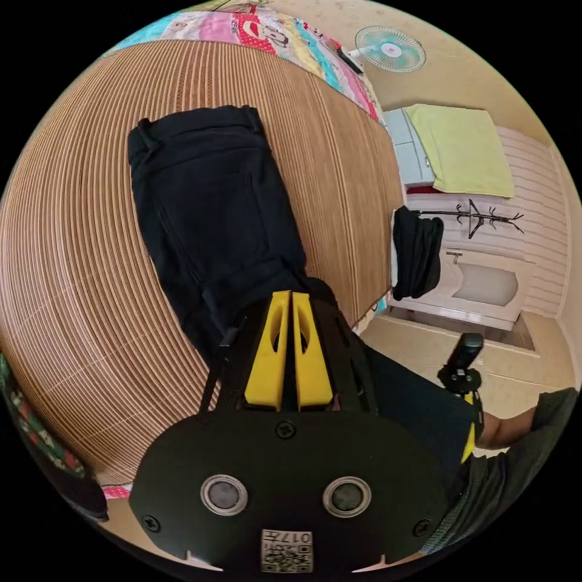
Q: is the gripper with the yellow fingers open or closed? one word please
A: closed
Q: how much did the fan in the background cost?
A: i can't tell what the fan cost from a photo.
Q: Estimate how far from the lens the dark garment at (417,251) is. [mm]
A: 507 millimetres
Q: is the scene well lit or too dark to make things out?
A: it's well lit, and things are easy to make out.
